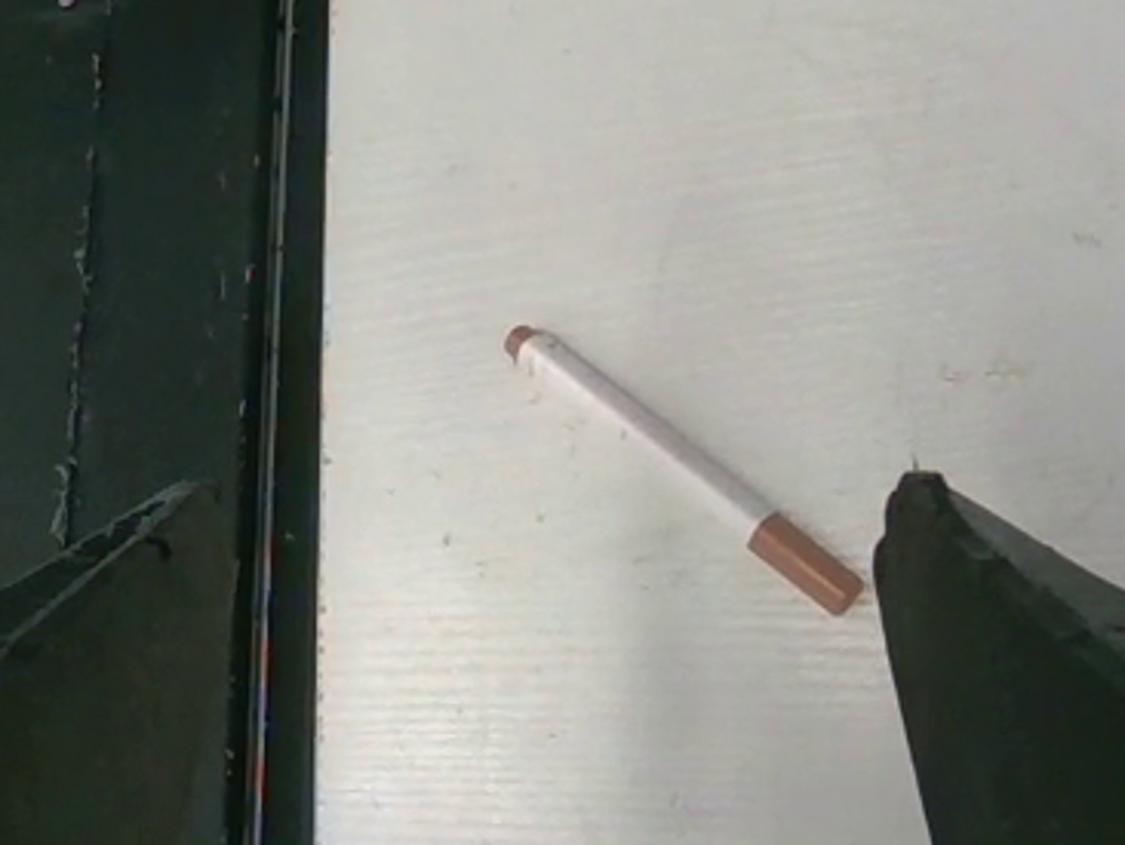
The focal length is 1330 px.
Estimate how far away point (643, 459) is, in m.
0.382
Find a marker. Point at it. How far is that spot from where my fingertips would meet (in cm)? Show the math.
Where the fingertips would meet: at (552, 514), depth ~ 14.9 cm
Marker: at (776, 542), depth ~ 36.1 cm
Ahead = object depth - fingertip depth = 36.1 - 14.9 = 21.2 cm
Right of the fingertips ~ 5.9 cm
Down from the fingertips ~ 3.3 cm
Distance = sqrt(ahead**2 + right**2 + down**2) = sqrt(21.2**2 + 5.9**2 + 3.3**2) = 22.3 cm
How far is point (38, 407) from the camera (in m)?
0.442
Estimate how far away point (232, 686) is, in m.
0.401
